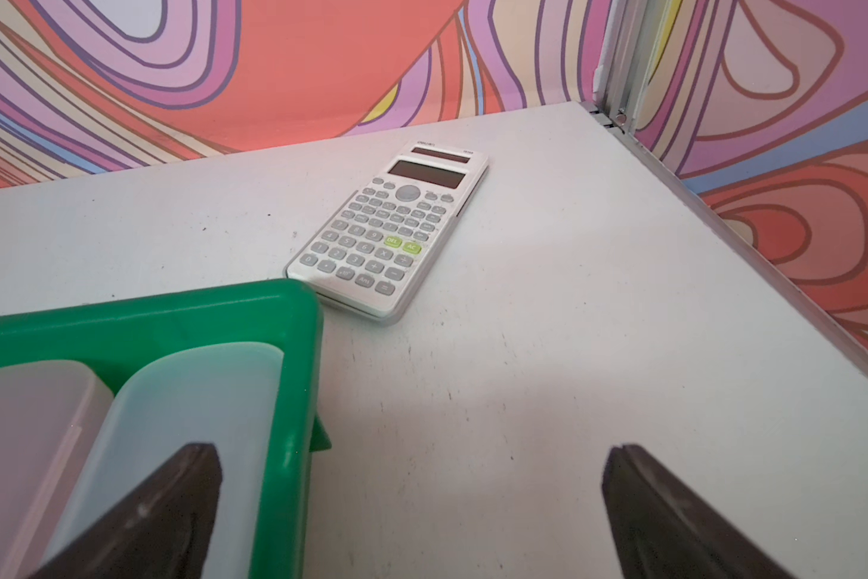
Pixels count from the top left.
* **distance from fingertips to the calculator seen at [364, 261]:** 16.8 cm
